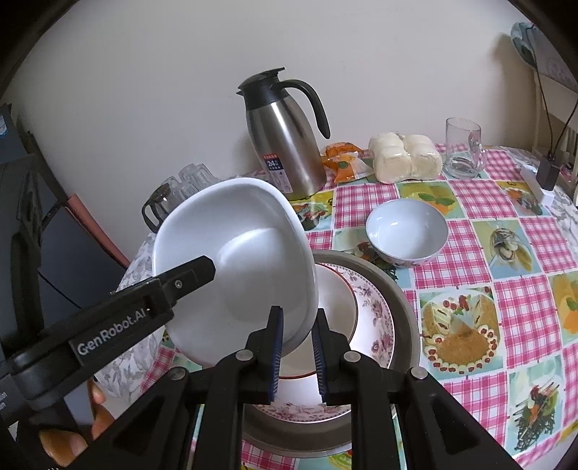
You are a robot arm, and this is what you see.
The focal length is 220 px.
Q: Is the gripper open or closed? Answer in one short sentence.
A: The gripper is partly open, with a white bowl between its fingers.
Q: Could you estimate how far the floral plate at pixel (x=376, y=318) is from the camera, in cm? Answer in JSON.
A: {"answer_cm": 21.6}
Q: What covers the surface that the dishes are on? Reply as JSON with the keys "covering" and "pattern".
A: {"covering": "cloth", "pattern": "patchwork of pink checks and floral squares"}
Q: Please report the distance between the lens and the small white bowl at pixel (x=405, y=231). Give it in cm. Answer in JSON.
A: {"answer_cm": 29.8}
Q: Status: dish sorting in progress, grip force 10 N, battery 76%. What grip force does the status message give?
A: 10 N
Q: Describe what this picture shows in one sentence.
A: A black gripper has a tilted white bowl at its fingers above a metal basin of dishes, on a patterned table with a steel jug, a glass mug and another white bowl.
